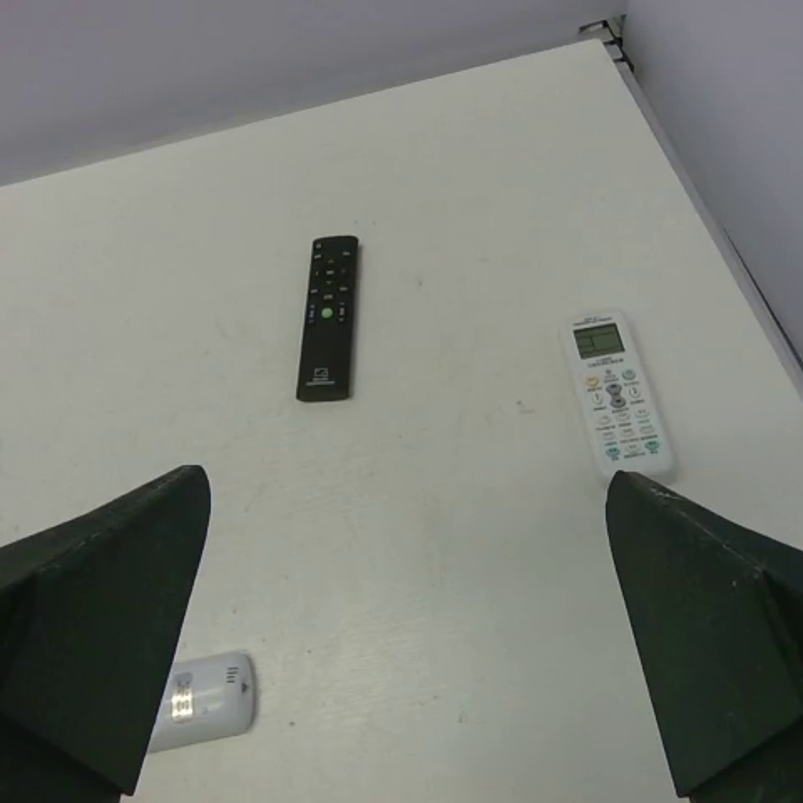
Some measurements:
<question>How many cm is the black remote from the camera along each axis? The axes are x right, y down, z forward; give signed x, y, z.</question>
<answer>[-6.9, -11.8, 53.8]</answer>
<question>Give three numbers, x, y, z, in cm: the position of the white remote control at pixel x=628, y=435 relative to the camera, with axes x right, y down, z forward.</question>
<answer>[13.5, 2.4, 42.4]</answer>
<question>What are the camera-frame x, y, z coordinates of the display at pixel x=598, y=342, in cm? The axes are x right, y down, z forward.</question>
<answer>[12.5, -4.0, 45.9]</answer>
